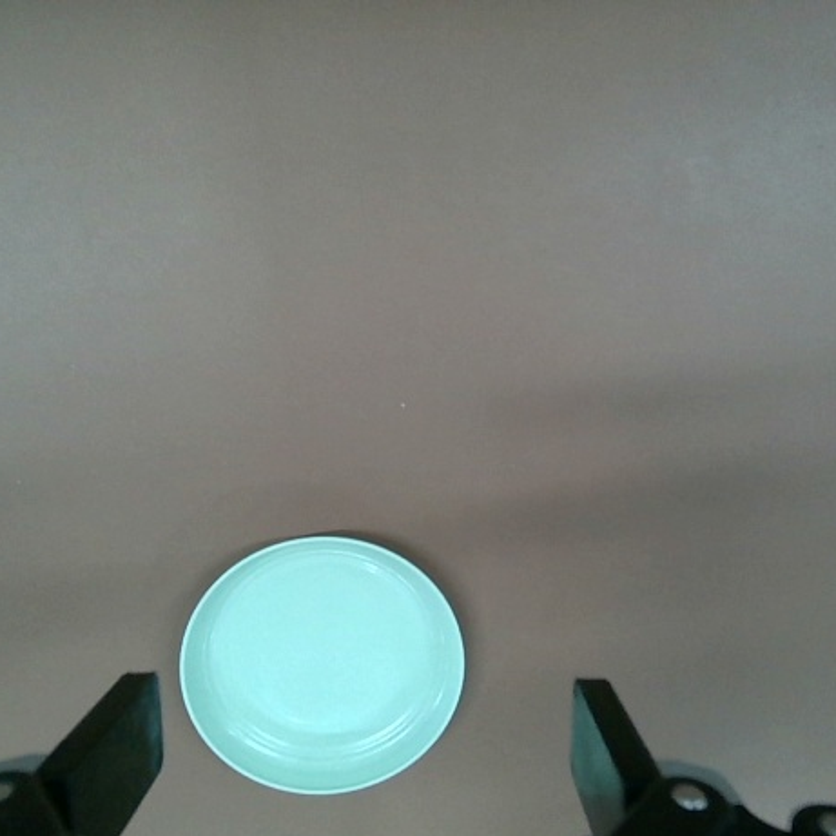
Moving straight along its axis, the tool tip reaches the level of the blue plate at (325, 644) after 33.3 centimetres.
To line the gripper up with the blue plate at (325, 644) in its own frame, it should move 5.4 centimetres to the left and 13.0 centimetres down.
